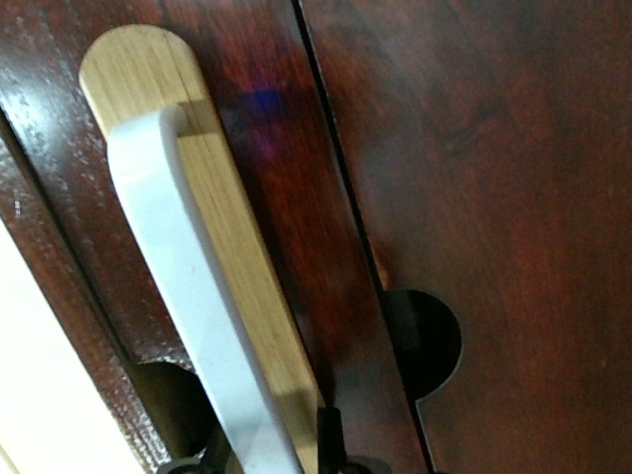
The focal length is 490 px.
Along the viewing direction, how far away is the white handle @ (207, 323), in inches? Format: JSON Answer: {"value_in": 4.5}
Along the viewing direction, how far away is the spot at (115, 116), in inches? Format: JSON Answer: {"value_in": 4.9}
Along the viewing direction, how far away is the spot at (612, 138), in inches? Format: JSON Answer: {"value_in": 5.5}
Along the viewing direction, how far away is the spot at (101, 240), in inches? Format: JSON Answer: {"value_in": 5.5}
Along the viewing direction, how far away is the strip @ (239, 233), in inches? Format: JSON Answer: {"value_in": 5.3}
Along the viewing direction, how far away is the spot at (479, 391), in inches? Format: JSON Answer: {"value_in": 6.4}
